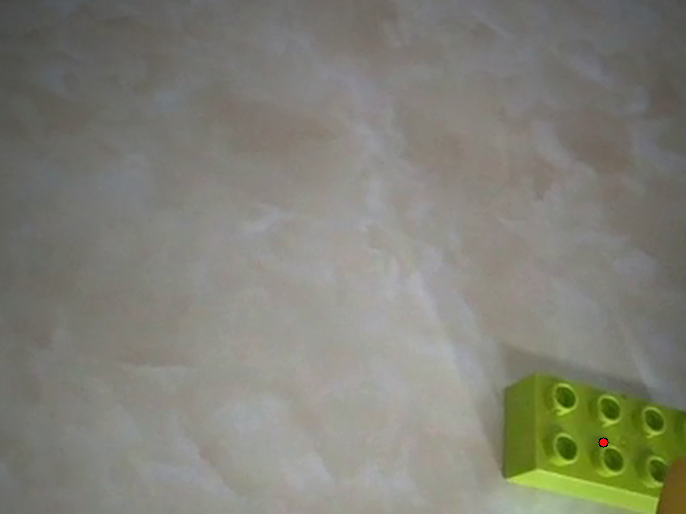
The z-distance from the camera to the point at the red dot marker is 22.9 cm.
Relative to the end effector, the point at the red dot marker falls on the right.
